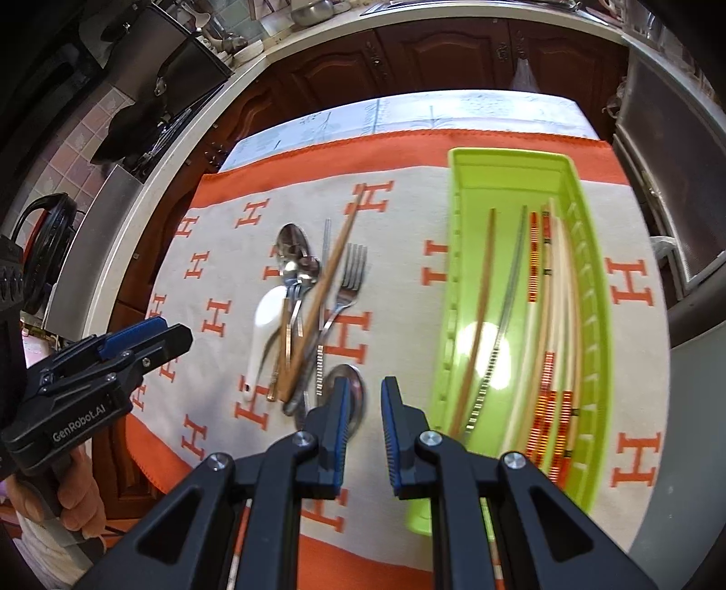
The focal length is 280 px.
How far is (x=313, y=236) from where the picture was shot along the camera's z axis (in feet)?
0.900

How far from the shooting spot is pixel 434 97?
31.3cm

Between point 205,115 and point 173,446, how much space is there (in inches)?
25.19

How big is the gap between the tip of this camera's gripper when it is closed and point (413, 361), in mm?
79

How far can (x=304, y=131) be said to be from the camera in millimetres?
381

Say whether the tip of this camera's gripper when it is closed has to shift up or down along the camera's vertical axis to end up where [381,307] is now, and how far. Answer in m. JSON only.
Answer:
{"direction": "up", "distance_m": 0.041}

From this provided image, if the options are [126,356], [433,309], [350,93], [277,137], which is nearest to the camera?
[126,356]

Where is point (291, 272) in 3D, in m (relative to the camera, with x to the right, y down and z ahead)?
(-0.070, -0.038, 0.256)

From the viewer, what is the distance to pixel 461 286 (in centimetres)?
20.0

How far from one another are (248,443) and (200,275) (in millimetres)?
232

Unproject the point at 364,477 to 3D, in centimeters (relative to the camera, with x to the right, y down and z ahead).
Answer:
(0.0, 12.2, 18.1)

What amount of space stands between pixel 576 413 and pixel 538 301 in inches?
3.44

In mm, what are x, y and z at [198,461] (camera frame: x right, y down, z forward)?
(-180, 162, 231)

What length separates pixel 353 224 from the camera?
10.31 inches

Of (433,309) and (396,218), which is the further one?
(396,218)

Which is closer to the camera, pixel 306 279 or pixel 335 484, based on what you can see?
pixel 335 484

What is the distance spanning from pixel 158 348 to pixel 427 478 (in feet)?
0.492

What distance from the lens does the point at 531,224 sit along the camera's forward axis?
0.199 meters

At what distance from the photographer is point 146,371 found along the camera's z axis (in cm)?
11.7

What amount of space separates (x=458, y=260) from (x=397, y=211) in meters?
0.093

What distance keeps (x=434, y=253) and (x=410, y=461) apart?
183 millimetres

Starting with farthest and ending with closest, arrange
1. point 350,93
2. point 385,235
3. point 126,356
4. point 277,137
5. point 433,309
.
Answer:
point 350,93 > point 277,137 > point 385,235 > point 433,309 > point 126,356

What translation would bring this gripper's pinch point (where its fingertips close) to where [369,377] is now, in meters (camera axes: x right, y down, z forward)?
(0.003, 0.013, 0.077)

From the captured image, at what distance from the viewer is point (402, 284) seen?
223mm

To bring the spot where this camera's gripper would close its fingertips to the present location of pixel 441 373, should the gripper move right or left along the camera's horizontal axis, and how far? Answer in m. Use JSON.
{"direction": "right", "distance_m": 0.044}

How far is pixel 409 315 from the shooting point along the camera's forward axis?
0.213 meters

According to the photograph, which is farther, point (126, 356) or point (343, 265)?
point (343, 265)
